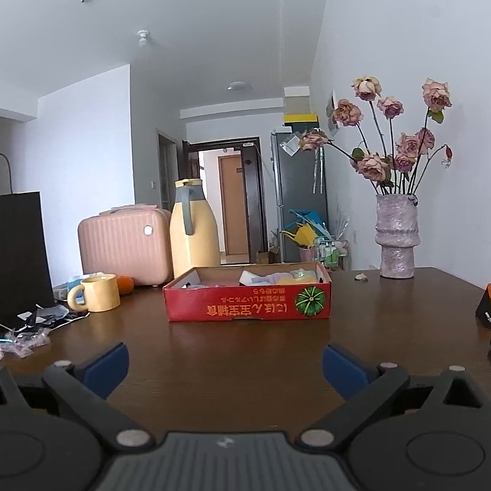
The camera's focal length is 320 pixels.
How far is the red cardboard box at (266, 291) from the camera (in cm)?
62.5
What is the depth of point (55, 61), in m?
2.349
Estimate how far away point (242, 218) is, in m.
5.456
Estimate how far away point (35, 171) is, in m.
3.207
